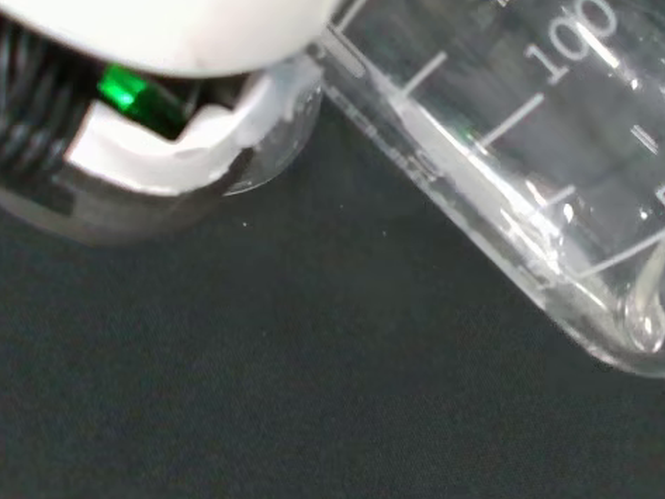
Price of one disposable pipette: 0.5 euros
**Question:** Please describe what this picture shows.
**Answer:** The picture shows a clear container with white graduation marks beside a white and black device with a green part, against a dark surface.

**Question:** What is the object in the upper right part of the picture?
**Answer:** A clear graduated beaker

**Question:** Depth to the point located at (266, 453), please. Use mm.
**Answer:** 223 mm

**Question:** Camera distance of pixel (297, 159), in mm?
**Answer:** 246 mm

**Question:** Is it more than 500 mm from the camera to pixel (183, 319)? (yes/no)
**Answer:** No

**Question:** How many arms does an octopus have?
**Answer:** An octopus has eight arms.

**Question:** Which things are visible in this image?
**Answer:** A clear container with white markings, a white and black device with a green part, and a dark surface are visible.

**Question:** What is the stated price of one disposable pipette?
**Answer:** 0.5 euros

